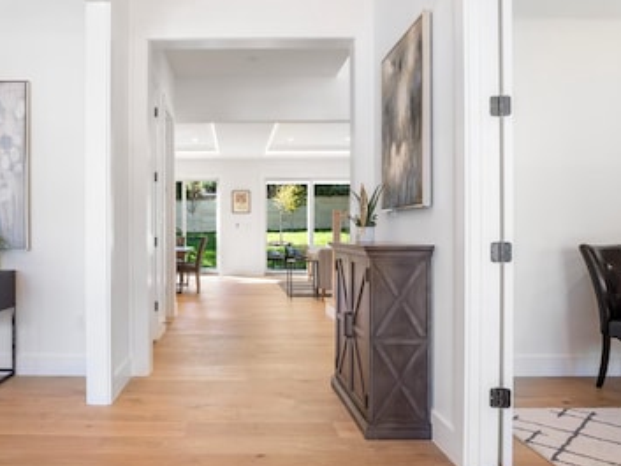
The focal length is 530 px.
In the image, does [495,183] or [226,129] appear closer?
[495,183]

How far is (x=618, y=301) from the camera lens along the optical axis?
375cm

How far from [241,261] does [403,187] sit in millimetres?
9965

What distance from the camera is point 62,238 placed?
142 inches

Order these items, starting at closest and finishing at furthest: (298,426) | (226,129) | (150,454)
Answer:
(150,454)
(298,426)
(226,129)

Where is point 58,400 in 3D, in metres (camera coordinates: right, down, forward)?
(-1.52, 1.01, 3.02)

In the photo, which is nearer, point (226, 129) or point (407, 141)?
point (407, 141)

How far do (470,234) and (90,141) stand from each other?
7.01ft

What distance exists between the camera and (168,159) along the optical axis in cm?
596

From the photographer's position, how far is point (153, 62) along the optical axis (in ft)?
14.3

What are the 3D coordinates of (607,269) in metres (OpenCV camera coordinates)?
(1.85, 0.24, 3.76)

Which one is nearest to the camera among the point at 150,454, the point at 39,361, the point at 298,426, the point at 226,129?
the point at 150,454

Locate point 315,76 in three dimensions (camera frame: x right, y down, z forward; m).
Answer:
(0.02, -1.91, 6.67)

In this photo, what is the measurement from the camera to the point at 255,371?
386 centimetres

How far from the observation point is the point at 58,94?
11.9 feet

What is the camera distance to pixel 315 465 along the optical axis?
7.60 ft

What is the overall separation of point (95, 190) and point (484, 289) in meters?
2.15

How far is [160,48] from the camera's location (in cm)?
385

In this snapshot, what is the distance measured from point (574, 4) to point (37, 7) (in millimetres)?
3788

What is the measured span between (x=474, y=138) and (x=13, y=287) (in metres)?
3.01

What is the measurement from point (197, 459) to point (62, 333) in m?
1.85

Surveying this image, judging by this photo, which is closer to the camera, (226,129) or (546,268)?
(546,268)

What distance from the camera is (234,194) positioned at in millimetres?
12640
